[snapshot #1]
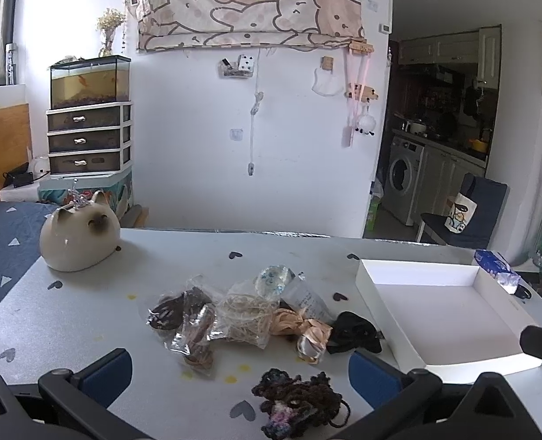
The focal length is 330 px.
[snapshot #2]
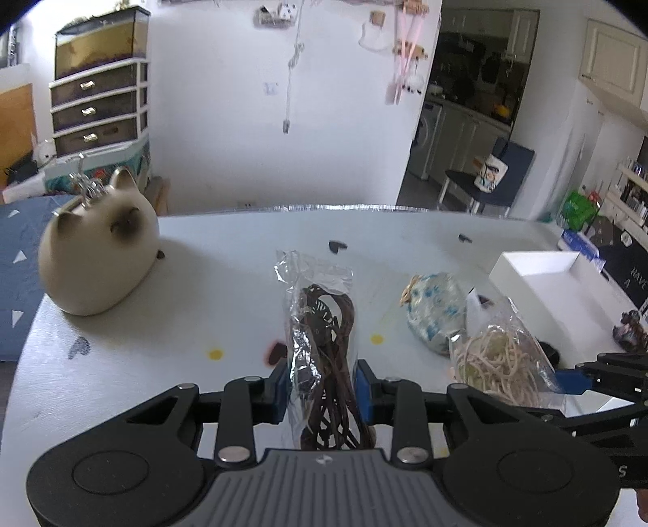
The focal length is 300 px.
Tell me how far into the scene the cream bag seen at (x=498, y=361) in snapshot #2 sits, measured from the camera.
0.178 m
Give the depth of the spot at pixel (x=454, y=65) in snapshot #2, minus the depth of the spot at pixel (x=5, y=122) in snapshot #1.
1.366 m
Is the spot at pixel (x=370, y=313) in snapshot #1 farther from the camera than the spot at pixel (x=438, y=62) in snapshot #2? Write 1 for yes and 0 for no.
0
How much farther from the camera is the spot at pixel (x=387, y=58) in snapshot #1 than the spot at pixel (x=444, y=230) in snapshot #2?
0.864 m
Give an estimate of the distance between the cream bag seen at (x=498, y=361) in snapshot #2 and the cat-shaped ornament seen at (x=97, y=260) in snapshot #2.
0.369 m
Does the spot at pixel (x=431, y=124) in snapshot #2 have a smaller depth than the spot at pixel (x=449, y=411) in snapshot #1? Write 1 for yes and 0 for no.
0
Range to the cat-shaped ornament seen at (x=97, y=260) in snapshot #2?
0.248 m
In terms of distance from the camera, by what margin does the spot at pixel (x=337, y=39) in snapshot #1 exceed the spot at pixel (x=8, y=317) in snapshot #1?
0.902 m
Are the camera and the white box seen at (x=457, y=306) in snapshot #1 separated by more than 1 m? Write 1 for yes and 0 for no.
0
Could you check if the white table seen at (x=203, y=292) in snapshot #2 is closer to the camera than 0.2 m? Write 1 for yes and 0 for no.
0
